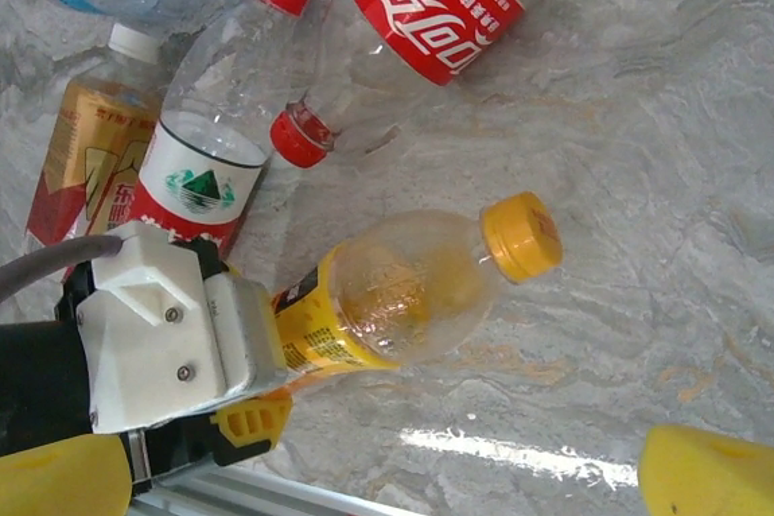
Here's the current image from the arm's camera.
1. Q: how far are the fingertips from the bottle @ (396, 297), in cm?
10.4 cm
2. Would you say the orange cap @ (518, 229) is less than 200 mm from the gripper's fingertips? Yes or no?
Yes
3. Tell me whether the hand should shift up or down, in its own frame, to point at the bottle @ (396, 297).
Down
